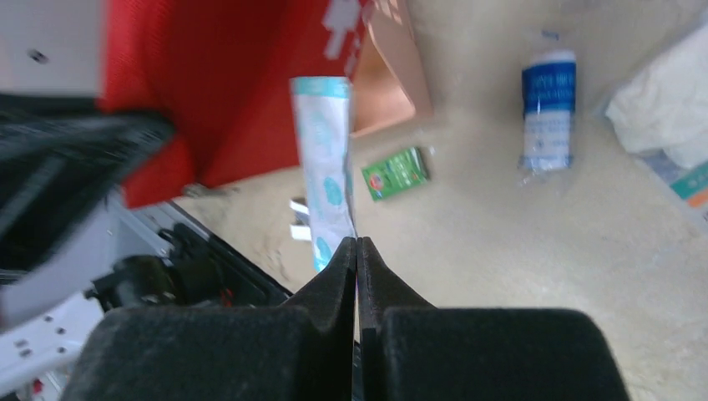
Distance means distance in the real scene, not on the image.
> Any idea how far the spot at pixel 393,280 is from the spot at pixel 271,29?
about 11 cm
> Any idea how far the spot at pixel 478,119 is from the spot at pixel 70,250?
about 71 cm
> Any idea how far the spot at pixel 245,96 is from the spot at pixel 269,219?
about 32 cm
